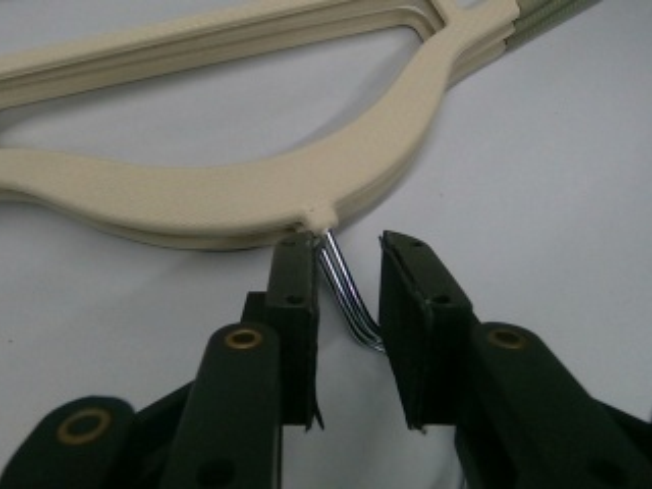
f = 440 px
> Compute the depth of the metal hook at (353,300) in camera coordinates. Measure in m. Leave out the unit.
0.110
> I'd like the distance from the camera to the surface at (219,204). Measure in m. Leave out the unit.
0.112
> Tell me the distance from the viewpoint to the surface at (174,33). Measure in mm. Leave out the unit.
130
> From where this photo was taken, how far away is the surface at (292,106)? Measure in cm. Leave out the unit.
14.1
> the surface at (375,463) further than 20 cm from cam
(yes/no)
No.
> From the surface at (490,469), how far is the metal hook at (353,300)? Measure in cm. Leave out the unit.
5.2
